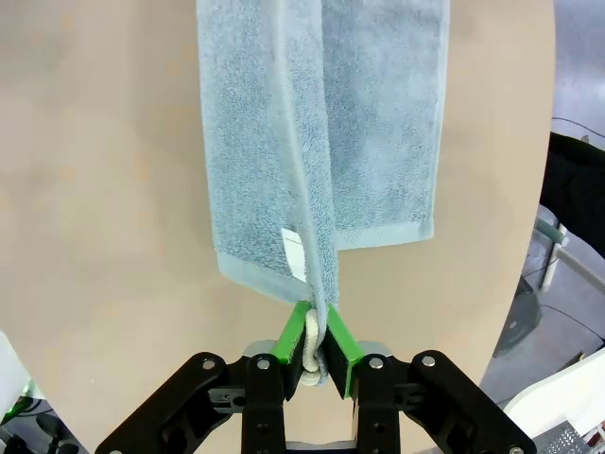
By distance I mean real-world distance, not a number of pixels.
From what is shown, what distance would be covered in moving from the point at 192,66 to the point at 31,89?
0.137 m

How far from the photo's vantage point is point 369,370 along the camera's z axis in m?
0.098

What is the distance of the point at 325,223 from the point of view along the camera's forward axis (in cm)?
13.9

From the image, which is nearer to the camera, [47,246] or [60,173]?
[60,173]

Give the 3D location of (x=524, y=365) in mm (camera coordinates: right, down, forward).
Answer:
(1565, 937, 1964)

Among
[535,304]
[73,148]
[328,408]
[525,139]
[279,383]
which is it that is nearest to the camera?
[279,383]

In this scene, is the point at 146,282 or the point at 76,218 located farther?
the point at 146,282

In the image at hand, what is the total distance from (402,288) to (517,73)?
0.227m

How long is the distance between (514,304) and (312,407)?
974mm

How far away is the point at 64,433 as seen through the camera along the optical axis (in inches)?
59.09

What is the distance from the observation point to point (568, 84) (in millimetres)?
1140

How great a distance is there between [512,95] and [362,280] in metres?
0.217

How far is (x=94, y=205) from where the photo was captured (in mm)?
235

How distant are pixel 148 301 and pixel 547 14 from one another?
1.504ft

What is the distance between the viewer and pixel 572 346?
2028 mm

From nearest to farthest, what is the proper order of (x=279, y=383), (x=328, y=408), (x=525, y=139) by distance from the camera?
(x=279, y=383) → (x=525, y=139) → (x=328, y=408)

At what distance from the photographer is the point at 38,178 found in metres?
0.217

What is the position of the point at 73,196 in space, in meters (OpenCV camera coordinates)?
(-0.185, -0.030, 0.229)

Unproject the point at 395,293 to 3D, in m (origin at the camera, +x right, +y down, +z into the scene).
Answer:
(0.085, 0.056, 0.312)

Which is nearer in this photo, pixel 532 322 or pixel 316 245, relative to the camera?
pixel 316 245

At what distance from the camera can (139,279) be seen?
0.268m

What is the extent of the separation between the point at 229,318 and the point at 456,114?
260 millimetres

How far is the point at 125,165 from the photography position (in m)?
0.227
